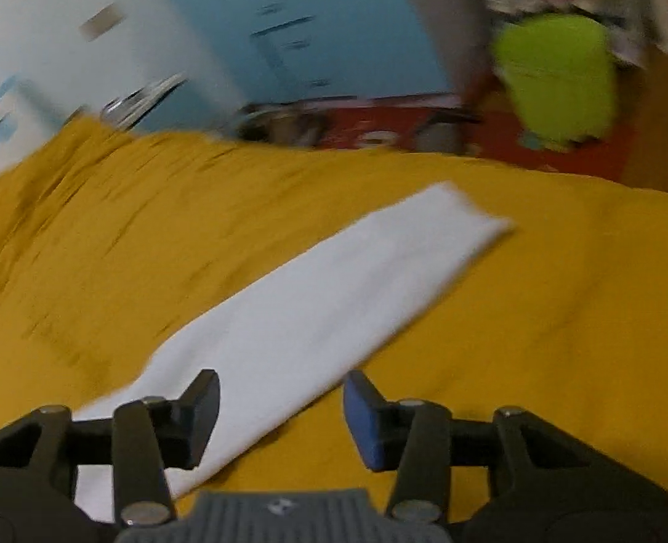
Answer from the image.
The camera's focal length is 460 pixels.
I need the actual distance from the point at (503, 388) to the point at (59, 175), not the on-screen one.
roughly 139.3 cm
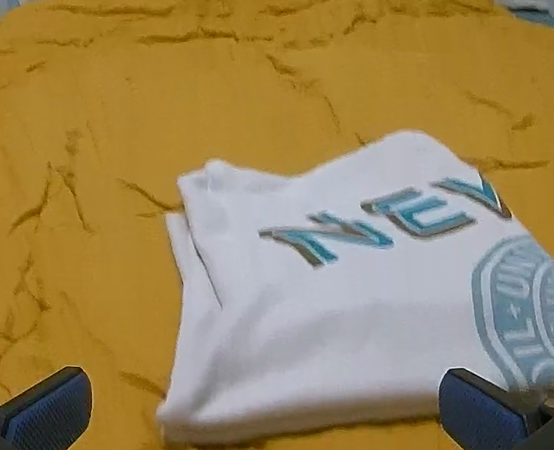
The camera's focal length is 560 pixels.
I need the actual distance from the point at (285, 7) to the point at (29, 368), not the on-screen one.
roughly 126.9 cm
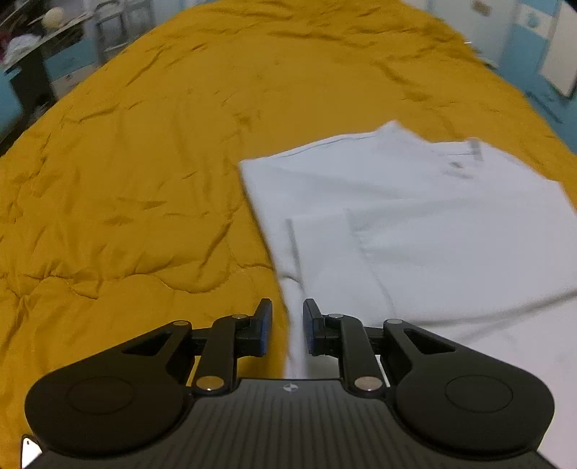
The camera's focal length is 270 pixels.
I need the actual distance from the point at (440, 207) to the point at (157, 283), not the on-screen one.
roughly 26.9 cm
